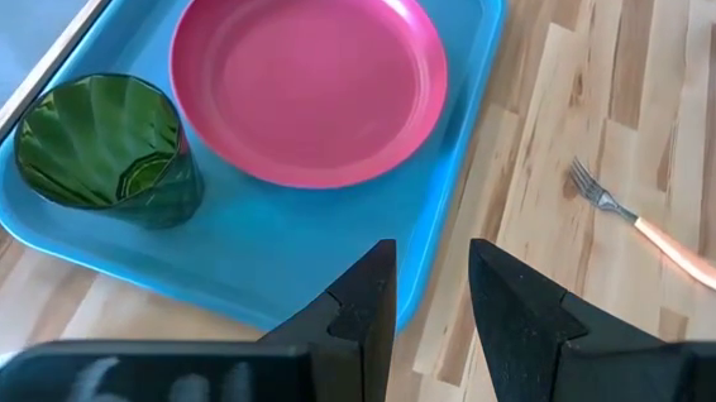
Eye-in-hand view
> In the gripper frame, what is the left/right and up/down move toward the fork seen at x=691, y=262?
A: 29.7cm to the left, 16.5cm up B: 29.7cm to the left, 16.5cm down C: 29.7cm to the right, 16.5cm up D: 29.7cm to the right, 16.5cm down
D: 29.7cm to the right, 16.5cm down
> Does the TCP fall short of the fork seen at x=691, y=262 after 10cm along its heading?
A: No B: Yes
B: Yes
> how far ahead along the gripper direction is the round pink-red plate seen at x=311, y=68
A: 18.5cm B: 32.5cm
B: 32.5cm
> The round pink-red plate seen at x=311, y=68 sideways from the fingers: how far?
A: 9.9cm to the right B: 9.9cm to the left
B: 9.9cm to the left
